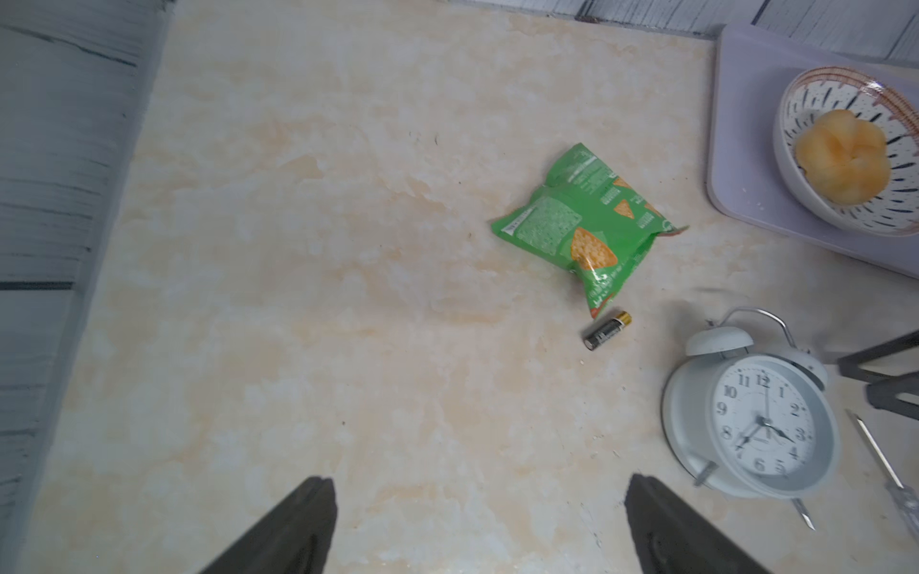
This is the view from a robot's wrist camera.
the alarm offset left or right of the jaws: right by 22.2 centimetres
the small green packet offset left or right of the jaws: right by 9.9 centimetres
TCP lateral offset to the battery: right by 13.4 centimetres
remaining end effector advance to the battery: 19.6 centimetres
